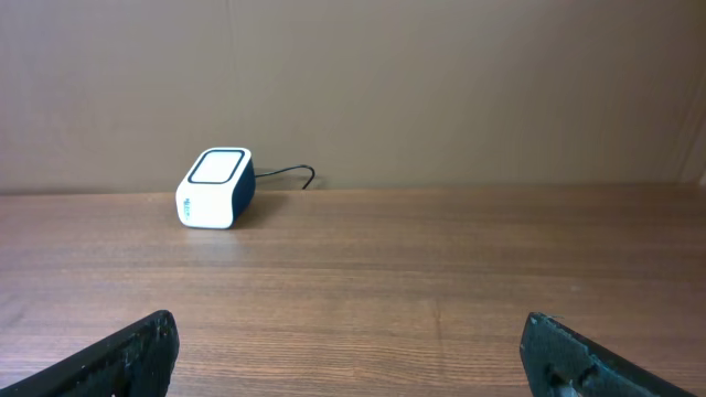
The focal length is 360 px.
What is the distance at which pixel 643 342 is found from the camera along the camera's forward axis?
1.021 feet

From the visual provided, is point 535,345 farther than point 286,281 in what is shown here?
No

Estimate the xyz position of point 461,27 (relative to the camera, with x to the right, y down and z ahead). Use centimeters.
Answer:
(16.6, -25.2, 52.7)

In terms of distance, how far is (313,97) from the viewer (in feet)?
1.93

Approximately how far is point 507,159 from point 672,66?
0.858ft

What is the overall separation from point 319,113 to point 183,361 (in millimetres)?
414

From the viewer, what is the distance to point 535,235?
1.559ft

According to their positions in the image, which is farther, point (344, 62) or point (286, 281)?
point (344, 62)

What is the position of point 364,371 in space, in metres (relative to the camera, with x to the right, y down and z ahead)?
(0.012, 0.145, 0.297)

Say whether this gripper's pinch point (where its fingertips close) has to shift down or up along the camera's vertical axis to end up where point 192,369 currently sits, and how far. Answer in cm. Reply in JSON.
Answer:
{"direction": "down", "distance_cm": 11.4}

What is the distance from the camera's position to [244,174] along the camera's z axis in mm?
540

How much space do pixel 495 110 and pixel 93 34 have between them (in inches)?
25.87

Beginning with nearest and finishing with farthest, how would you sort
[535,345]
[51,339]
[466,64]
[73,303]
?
[535,345] → [51,339] → [73,303] → [466,64]

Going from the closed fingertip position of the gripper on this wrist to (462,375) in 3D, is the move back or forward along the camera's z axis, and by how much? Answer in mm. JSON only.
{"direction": "forward", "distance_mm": 194}

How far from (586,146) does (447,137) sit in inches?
9.08

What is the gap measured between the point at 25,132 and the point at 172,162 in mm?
272

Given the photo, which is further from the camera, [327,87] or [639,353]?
[327,87]

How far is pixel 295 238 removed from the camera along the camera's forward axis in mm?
494

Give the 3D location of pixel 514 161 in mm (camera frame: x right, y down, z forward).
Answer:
(283, -61, 612)

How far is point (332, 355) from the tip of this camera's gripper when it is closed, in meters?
0.24

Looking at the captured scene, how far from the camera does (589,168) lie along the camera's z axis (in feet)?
1.99

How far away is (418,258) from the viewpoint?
440mm

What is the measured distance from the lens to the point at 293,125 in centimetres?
61.0

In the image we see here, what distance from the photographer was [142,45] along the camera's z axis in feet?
1.86

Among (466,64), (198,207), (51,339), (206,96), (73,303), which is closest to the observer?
(51,339)

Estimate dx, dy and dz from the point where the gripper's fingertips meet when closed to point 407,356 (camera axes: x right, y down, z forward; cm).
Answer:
(5.0, 10.3, 21.3)

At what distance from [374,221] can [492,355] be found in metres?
0.26
